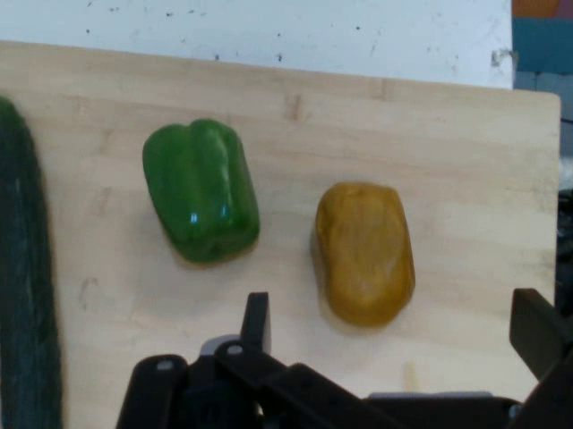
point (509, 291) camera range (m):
0.34
